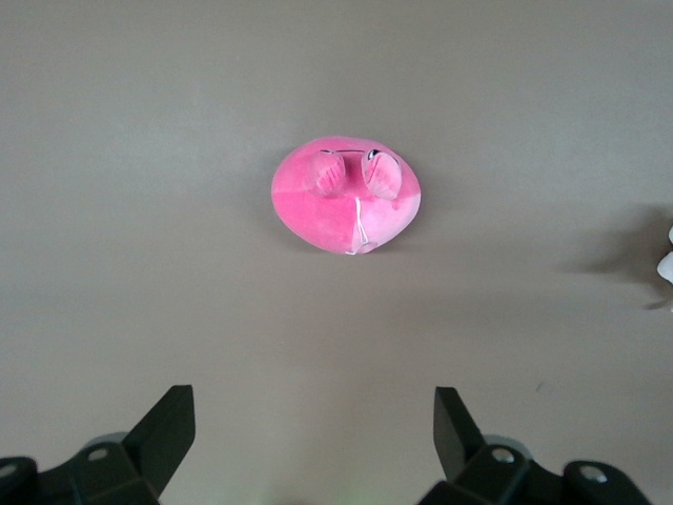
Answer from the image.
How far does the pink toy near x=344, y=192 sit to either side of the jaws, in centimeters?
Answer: 1.5 cm to the right
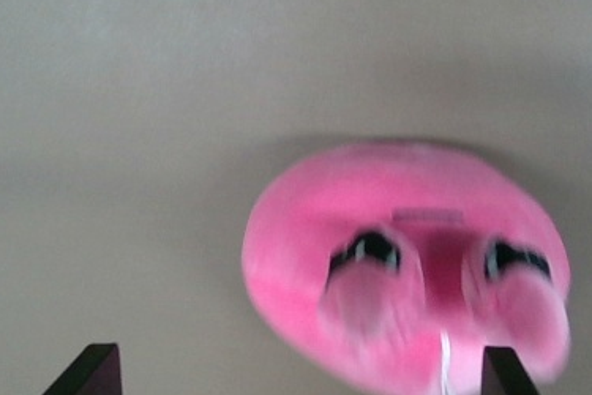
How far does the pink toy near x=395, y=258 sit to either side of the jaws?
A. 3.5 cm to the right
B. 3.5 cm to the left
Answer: A
